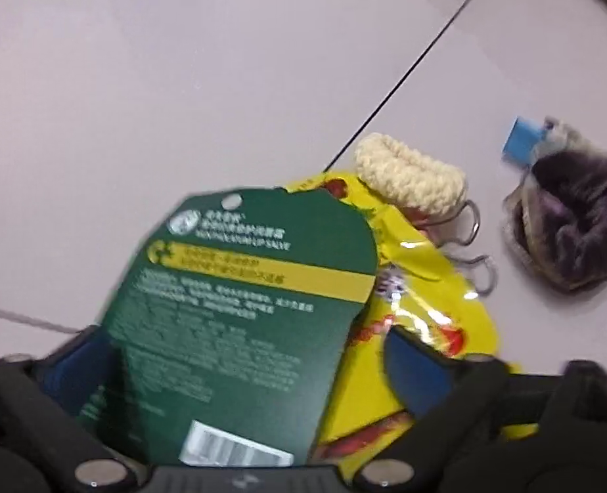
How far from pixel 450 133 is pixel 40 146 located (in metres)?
0.22

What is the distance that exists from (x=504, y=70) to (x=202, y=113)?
0.17 meters

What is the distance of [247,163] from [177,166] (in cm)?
3.5

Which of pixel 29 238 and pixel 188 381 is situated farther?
pixel 29 238

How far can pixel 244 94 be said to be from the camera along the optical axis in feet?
0.82

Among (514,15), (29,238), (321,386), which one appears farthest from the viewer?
(514,15)

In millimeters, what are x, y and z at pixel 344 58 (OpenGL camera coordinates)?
(25, 105, -260)

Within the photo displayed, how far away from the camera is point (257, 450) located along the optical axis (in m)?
0.13

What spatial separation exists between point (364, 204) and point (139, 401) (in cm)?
10.7

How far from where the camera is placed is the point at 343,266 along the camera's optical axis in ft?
0.52

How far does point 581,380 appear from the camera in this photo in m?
0.09

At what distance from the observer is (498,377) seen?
95 millimetres

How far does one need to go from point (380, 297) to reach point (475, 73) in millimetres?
160

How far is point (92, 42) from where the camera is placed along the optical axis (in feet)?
0.92

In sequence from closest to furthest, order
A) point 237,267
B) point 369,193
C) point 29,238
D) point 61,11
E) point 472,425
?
point 472,425 < point 237,267 < point 369,193 < point 29,238 < point 61,11

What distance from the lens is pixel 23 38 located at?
293 mm

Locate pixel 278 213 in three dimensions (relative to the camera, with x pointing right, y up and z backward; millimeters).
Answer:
(-9, 12, -176)

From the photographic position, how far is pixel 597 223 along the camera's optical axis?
0.559ft

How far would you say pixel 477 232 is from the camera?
20.7 cm

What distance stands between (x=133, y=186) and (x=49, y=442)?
0.583 feet

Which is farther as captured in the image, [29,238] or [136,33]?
[136,33]

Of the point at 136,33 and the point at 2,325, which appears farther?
the point at 136,33

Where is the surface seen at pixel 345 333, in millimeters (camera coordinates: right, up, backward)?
(13, -27, -147)
